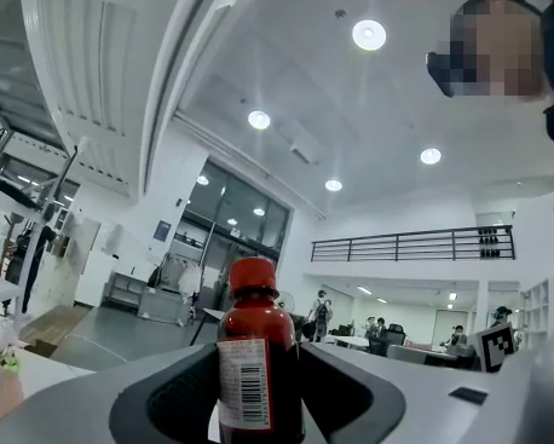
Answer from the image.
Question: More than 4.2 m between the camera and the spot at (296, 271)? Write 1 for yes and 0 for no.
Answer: 1

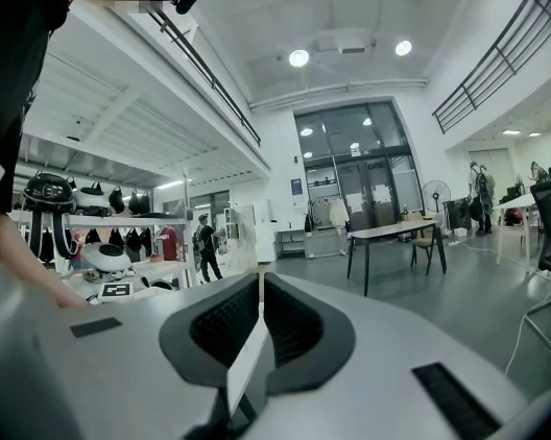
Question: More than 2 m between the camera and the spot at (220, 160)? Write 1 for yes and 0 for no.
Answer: 1

